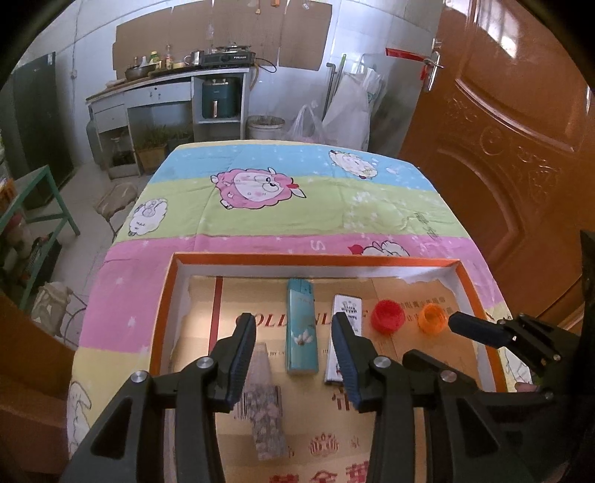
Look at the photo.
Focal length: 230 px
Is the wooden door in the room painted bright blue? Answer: No, the door is a reddish brown.
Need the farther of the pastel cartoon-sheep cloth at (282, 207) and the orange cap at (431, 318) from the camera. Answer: the pastel cartoon-sheep cloth
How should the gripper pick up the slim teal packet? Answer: Close the fingers gently across its narrow sides so it doesn't get crushed.
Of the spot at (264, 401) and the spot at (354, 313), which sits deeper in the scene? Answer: the spot at (354, 313)
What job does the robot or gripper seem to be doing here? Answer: It seems to be picking up or arranging small items in a shallow tray on a table.
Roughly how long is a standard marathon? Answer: About 42 kilometres
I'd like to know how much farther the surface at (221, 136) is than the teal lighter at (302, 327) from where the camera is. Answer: 47.2 in
